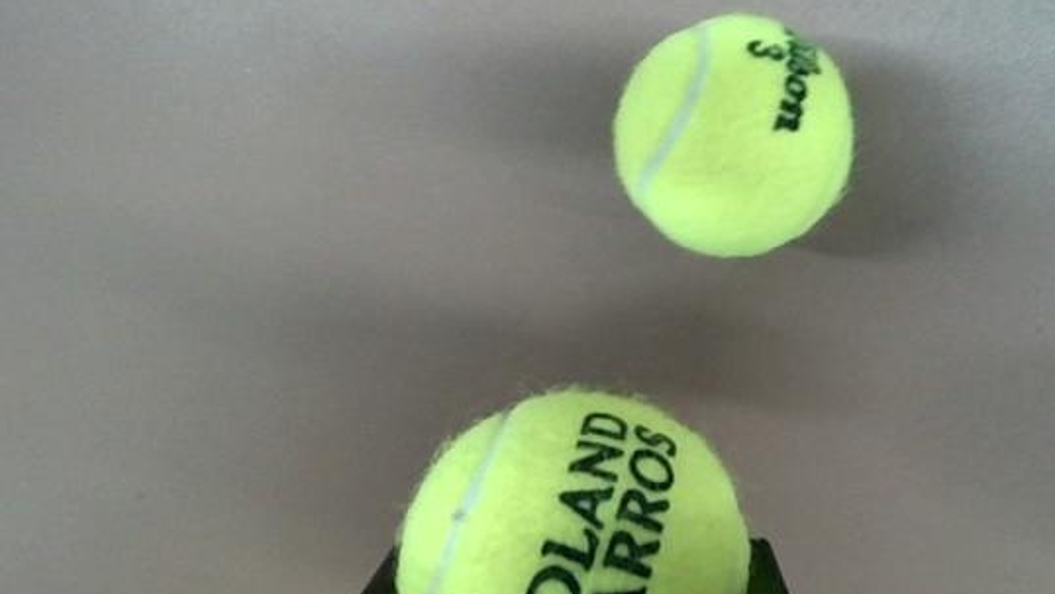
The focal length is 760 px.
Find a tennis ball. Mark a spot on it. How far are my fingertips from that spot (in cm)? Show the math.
Where the fingertips would meet: pixel (582, 573), depth ≈ 16.4 cm
Tennis ball: pixel (573, 547), depth ≈ 11.4 cm
Forward = object depth - fingertip depth = 11.4 - 16.4 = -5.0 cm
Right of the fingertips ≈ 0.2 cm
Down from the fingertips ≈ -2.2 cm
Straight-line distance = √(forward² + right² + down²) = √((-5.0)² + 0.2² + (-2.2)²) = 5.5 cm
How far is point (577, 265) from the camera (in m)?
0.28
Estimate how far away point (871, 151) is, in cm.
24.3
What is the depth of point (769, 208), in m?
0.20
